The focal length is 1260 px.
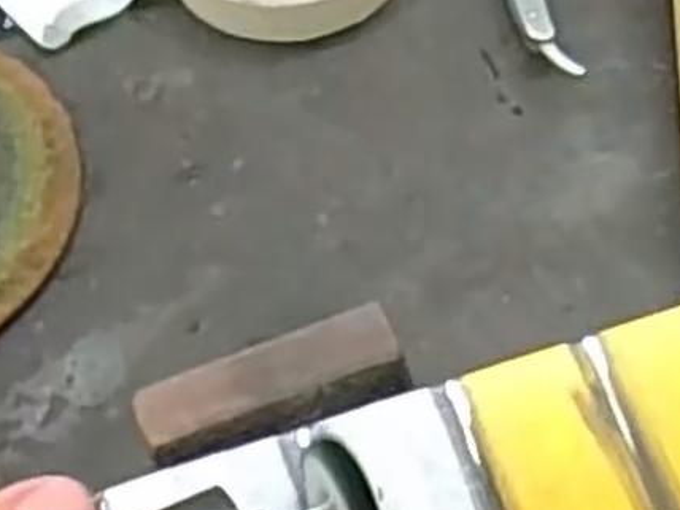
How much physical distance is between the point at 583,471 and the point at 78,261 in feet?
0.57

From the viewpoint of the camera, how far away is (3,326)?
36.4 cm

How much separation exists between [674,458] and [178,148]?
7.37 inches

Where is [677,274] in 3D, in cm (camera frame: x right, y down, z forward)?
(9.6, 0.5, 36.4)

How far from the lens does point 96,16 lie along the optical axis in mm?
409

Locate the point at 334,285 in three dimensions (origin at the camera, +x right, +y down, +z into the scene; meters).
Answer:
(-0.002, 0.009, 0.369)

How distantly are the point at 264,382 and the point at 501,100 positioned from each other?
14.4 centimetres

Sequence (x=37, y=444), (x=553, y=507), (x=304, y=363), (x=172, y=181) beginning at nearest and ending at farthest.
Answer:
(x=553, y=507)
(x=304, y=363)
(x=37, y=444)
(x=172, y=181)

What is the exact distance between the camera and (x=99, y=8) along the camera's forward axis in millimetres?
409

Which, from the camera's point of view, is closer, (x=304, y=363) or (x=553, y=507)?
(x=553, y=507)

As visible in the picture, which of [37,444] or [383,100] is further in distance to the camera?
[383,100]

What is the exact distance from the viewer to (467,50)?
15.82 inches

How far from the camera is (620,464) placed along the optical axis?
268 mm

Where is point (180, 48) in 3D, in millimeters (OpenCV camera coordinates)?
(-52, -67, 408)

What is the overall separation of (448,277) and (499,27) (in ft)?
0.30

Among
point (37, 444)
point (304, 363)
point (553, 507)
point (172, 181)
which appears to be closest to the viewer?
point (553, 507)

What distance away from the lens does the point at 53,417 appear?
353mm

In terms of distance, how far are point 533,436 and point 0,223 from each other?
0.18 meters

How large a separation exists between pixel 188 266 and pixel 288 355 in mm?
87

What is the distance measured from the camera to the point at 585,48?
1.318ft

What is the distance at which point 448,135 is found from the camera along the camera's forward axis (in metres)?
0.39

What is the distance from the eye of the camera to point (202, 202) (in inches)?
15.03
